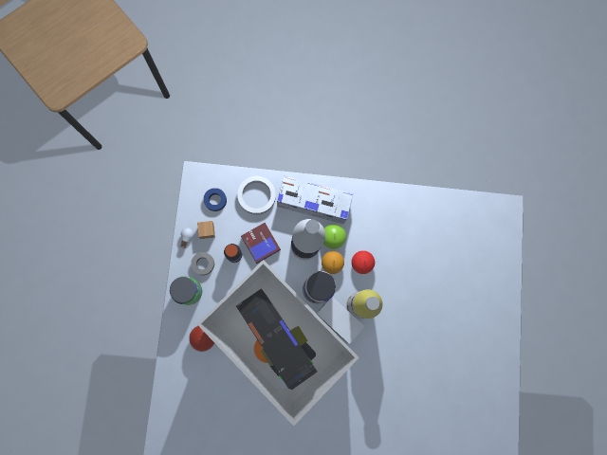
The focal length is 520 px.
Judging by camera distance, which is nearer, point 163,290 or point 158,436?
point 158,436

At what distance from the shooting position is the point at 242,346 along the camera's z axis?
133.7 cm

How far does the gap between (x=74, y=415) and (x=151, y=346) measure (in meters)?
0.403

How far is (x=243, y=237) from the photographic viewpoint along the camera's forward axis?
53.58 inches

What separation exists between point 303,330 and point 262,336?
0.710 feet

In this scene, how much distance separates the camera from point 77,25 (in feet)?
6.315

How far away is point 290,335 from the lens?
3.775 feet

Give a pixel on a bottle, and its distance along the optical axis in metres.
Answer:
(232, 253), 1.289 metres

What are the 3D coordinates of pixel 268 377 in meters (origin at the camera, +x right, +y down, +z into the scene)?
(-0.088, 0.383, 1.327)

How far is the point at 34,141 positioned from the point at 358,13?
160.0cm

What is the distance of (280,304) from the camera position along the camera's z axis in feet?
4.460

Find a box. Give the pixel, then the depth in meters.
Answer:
(276,339), 1.150 meters

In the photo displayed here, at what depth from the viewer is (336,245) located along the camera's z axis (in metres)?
1.347

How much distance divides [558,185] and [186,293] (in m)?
1.881

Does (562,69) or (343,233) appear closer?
(343,233)

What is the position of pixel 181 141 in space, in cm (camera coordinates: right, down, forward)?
(-54.8, -38.6, 234.4)

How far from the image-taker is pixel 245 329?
1344 mm

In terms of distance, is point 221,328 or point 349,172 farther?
point 349,172

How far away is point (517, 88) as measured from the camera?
8.111 ft
